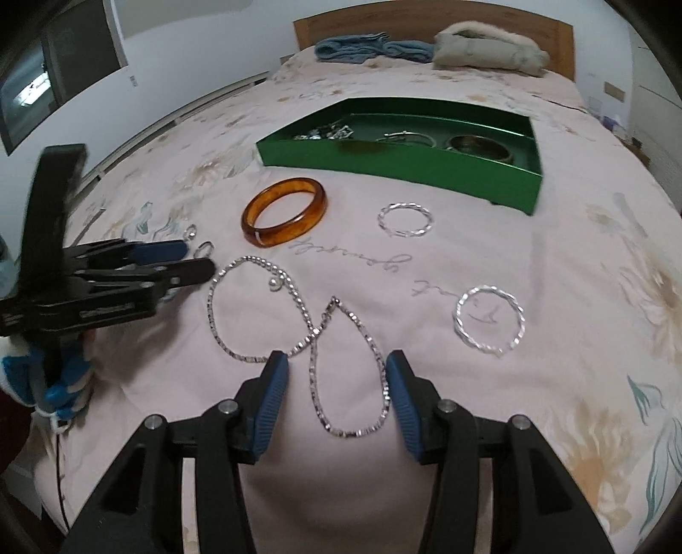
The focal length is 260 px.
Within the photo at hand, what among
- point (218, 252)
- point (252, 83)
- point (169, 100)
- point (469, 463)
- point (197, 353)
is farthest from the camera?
point (252, 83)

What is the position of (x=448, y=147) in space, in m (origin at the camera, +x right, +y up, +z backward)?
(0.109, 0.137, -0.215)

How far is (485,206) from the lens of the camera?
169 mm

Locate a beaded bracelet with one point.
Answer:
(212, 298)

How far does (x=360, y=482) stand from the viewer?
84 mm

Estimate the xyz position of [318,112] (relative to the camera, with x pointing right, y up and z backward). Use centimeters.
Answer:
(-2.9, 26.3, -33.1)

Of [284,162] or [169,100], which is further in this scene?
[169,100]

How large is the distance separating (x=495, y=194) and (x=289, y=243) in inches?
6.31

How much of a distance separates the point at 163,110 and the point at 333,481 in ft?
6.636

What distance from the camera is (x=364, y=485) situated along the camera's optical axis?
0.271 feet

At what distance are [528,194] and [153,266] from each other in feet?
0.871

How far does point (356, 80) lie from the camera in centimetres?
70.8

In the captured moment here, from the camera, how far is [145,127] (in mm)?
1116

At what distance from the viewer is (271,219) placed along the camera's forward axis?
20.4 centimetres

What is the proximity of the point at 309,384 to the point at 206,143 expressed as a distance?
1.911 ft

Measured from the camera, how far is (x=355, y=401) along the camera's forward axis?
4.22 inches

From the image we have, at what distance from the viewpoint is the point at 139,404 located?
0.120 meters

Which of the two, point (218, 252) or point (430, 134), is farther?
point (430, 134)
